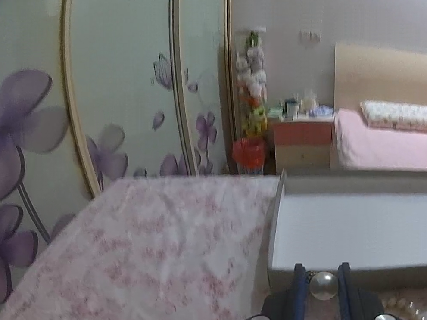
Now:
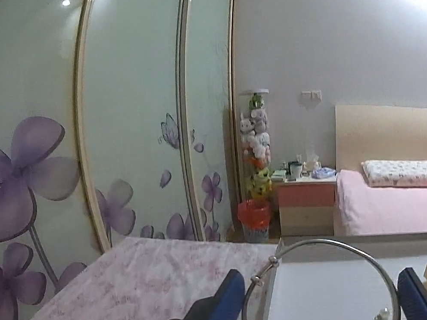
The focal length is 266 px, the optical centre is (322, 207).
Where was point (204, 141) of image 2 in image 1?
[199, 81]
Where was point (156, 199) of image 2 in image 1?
[148, 141]
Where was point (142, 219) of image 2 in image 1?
[134, 162]
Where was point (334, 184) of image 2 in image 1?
[332, 123]
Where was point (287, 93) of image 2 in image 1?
[285, 32]
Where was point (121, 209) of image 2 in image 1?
[113, 153]
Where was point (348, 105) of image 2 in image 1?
[348, 46]
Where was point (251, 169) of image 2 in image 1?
[246, 108]
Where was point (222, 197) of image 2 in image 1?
[216, 137]
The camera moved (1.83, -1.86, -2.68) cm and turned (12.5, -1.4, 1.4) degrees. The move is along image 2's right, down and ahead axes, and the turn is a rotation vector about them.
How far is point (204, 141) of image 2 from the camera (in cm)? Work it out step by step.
Same point in image 1: (199, 81)
Lens distortion: too large to triangulate
Depth by eye ≈ 161.8 cm
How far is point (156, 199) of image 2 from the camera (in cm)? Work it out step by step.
Same point in image 1: (148, 141)
Lens distortion: too large to triangulate
Depth by eye ≈ 111.2 cm
